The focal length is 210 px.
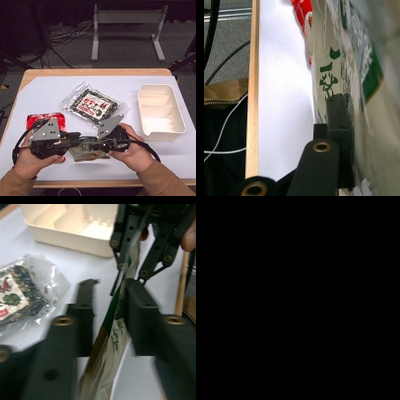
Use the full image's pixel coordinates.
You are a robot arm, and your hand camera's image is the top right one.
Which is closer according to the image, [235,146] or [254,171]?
[254,171]

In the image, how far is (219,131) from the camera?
0.31m

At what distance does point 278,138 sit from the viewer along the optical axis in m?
0.22

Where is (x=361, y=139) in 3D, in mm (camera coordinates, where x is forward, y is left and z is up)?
(75, -21, -15)

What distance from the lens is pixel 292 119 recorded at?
22.3cm

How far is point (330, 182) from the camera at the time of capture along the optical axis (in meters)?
0.06

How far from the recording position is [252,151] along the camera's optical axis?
215mm

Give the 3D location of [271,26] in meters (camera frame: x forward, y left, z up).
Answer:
(0.285, 0.039, 0.094)

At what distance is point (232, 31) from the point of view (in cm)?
118.7

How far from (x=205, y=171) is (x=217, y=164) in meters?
0.01

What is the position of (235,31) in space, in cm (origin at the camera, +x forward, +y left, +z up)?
(118.5, 35.3, 35.8)

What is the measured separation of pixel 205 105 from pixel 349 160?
29.9 cm

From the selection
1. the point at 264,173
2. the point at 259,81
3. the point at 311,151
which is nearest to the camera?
the point at 311,151

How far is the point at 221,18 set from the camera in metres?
1.24

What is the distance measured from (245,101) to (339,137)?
10.85 inches

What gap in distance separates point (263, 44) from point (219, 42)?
3.244 ft

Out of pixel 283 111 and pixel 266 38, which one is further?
pixel 266 38

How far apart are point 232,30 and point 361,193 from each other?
4.092ft

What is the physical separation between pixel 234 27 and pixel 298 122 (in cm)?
112.0

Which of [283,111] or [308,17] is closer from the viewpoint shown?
[283,111]

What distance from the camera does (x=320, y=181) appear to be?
0.06 metres

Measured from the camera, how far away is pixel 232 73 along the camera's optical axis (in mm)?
1074

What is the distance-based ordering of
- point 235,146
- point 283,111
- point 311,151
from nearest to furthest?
point 311,151 < point 283,111 < point 235,146
